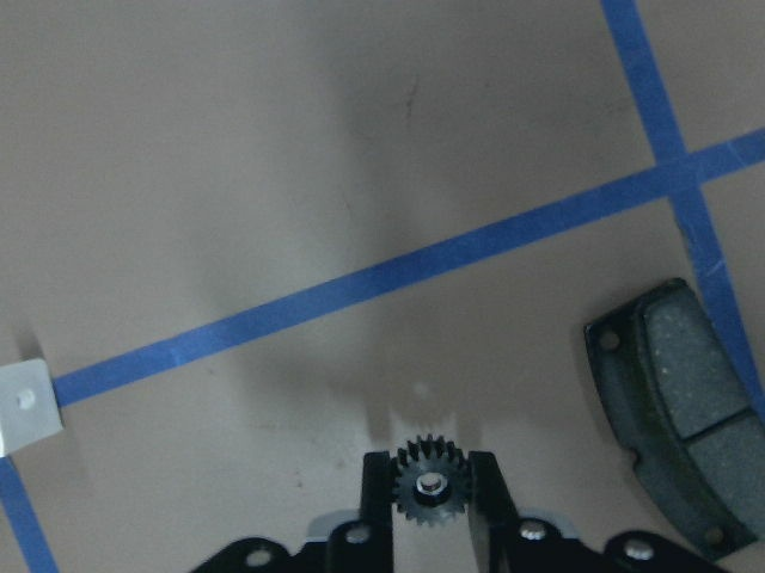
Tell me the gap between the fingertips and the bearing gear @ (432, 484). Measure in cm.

roughly 0.7 centimeters

